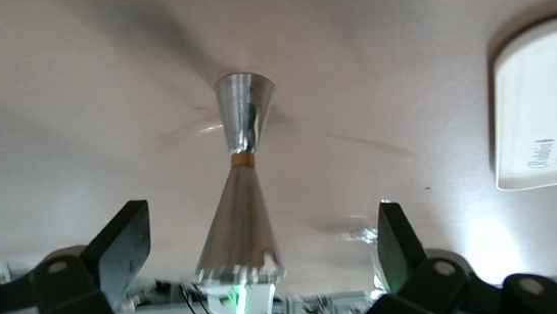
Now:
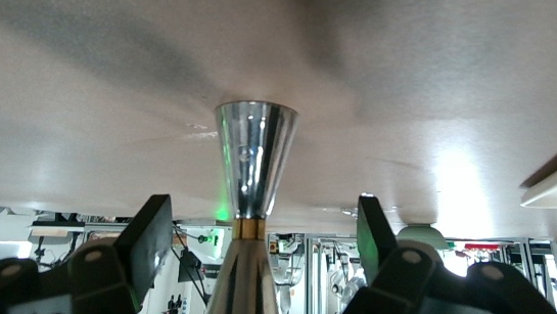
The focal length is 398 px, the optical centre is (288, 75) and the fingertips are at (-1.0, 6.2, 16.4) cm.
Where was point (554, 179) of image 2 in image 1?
[499, 142]
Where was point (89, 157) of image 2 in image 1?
[113, 170]
